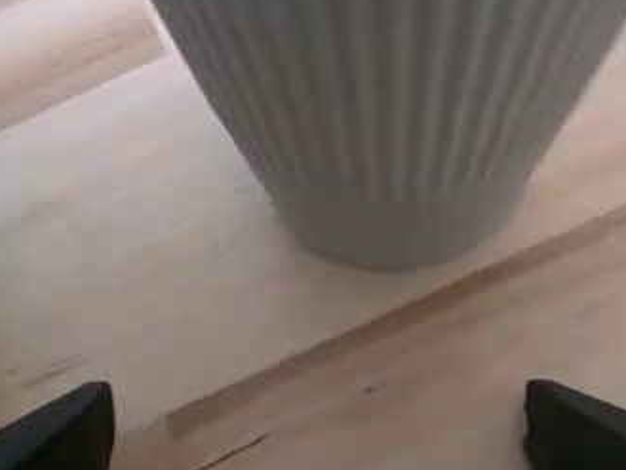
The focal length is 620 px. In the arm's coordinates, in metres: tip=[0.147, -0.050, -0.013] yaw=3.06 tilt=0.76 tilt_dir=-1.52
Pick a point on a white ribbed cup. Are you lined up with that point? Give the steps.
White ribbed cup: at (396, 90)
Spot straight below the gripper: (328, 426)
Error right in the image ~ 0.011 m
Error up in the image ~ 0.024 m
Image right, in the arm's axes = (cos(yaw), sin(yaw)) = (cos(3.06), sin(3.06)) = (-0.997, 0.082)
Image up, in the arm's axes = (-sin(yaw), cos(yaw)) = (-0.082, -0.997)
Move = error right * image right + error up * image up = 0.011 * (-0.997, 0.082) + 0.024 * (-0.082, -0.997) = (-0.013, -0.023) m
Target = tip + move = (0.147, -0.050) + (-0.013, -0.023) = (0.134, -0.073) m
Distance to move = sqrt((-0.013)**2 + (-0.023)**2) = 0.026 m
Lined up (within 0.02 m)? 0.026 >= 0.02, so no
